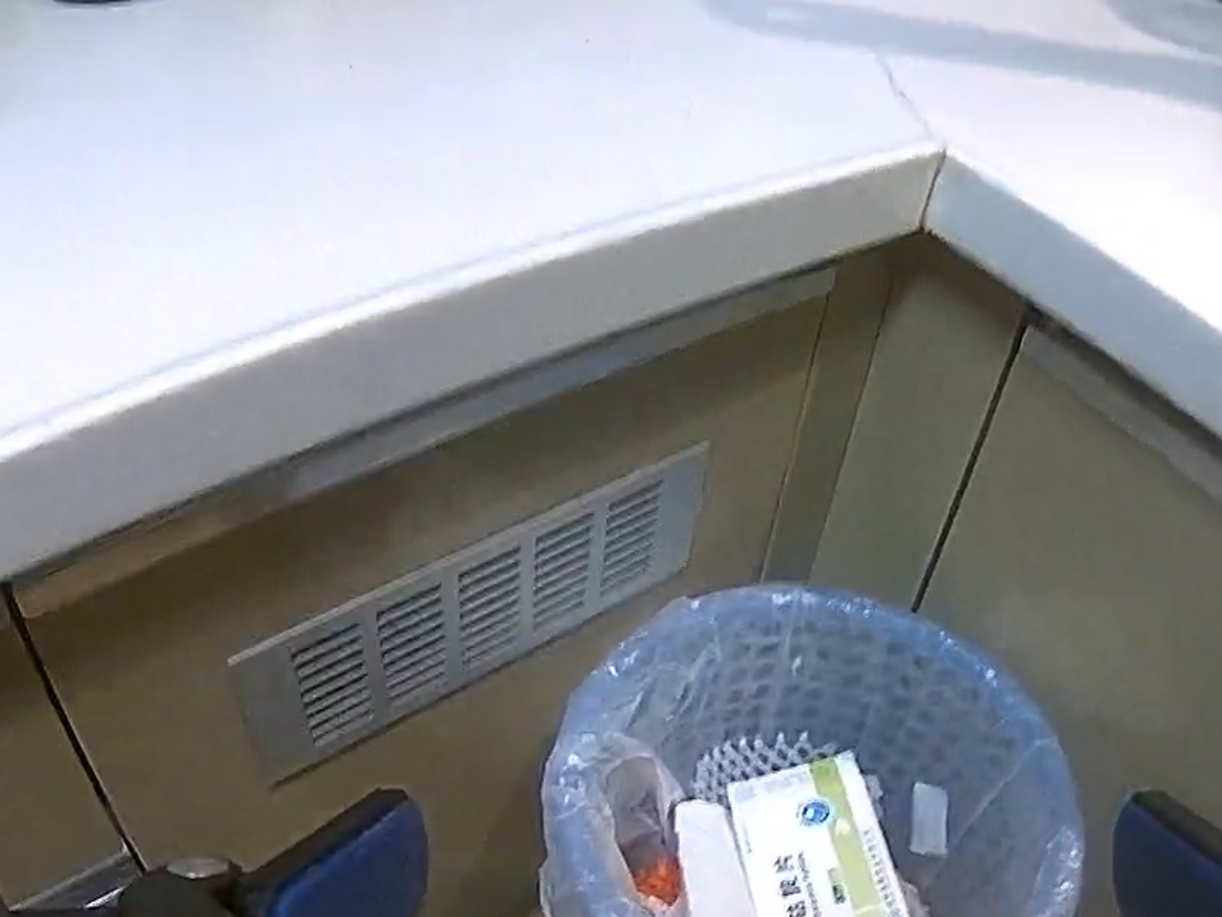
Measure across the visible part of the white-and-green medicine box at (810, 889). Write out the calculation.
True span ≈ 7.4 cm
Endpoints: (750, 907), (894, 866)
Apparent span = √((894 − 750)² + (907 − 866)²) = 150 px
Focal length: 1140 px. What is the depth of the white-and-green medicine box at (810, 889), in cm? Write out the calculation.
Distance = focal length × true span ÷ apparent span = 1140 × 7.4 ÷ 150 = 56.2 cm
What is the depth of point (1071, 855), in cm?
49.0
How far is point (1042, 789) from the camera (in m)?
0.525
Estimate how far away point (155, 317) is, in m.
0.285
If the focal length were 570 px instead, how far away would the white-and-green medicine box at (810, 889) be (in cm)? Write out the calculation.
Distance = focal length × true span ÷ apparent span = 570 × 7.4 ÷ 150 = 28.1 cm
